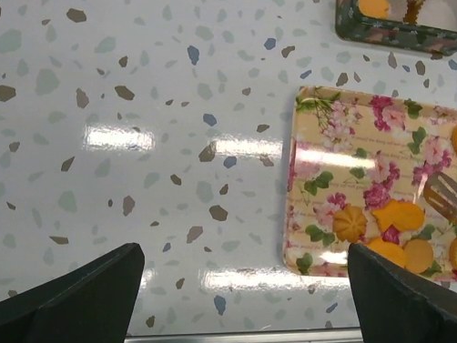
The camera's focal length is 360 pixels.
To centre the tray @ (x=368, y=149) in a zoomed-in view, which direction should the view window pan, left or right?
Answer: right
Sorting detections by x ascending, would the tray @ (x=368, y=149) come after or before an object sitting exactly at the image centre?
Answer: after
